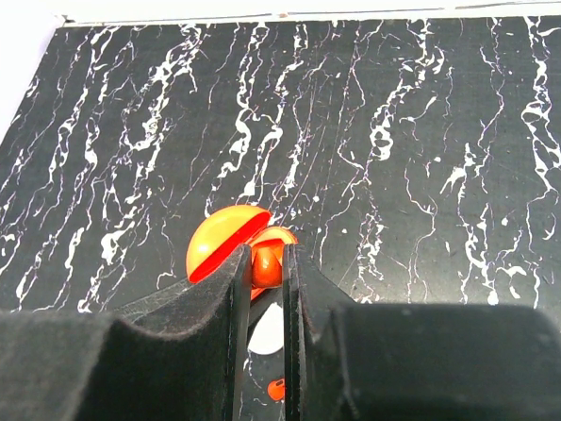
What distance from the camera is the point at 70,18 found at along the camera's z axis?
638 millimetres

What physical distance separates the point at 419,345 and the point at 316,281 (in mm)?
68

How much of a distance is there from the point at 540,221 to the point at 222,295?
36.7 cm

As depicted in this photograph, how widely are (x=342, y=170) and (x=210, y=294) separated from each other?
0.342 metres

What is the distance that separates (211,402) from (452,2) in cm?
53.7

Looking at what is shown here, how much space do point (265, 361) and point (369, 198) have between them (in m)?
0.197

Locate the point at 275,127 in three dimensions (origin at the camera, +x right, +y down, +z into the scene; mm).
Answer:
(-6, -101, 456)

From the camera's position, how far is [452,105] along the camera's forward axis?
1.336ft

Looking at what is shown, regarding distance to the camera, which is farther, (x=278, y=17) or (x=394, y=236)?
(x=278, y=17)

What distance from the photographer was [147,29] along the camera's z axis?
576mm

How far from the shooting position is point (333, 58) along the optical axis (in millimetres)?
469

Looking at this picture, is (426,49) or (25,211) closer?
(426,49)

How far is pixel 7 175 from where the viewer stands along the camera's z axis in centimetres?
54.5

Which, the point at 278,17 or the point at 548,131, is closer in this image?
the point at 548,131

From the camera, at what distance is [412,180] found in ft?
1.280

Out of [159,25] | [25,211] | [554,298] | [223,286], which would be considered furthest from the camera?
[159,25]

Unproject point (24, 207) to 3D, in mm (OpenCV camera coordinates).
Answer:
(-355, -4, 515)

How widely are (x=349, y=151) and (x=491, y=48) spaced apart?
20.5 cm

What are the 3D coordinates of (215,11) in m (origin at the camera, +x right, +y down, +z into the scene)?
(-0.097, -0.295, 0.549)

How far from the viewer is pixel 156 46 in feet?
1.830

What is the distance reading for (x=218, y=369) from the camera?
0.215 feet

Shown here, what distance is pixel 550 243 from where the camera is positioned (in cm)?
33.7

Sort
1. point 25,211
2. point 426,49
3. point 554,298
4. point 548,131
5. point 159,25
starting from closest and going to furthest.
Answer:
point 554,298, point 548,131, point 426,49, point 25,211, point 159,25
